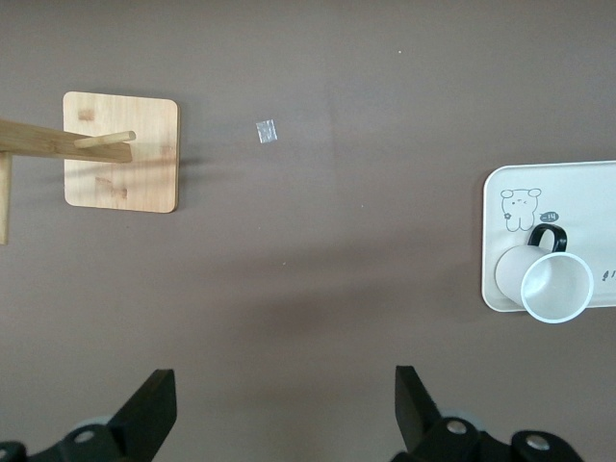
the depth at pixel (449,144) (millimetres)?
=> 535 millimetres
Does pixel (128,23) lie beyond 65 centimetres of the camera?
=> No
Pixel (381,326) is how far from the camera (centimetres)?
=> 57.5 centimetres
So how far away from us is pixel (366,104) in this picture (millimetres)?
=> 527 millimetres
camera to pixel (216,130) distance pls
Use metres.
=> 0.532 metres
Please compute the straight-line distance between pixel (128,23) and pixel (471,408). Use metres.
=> 0.771 metres
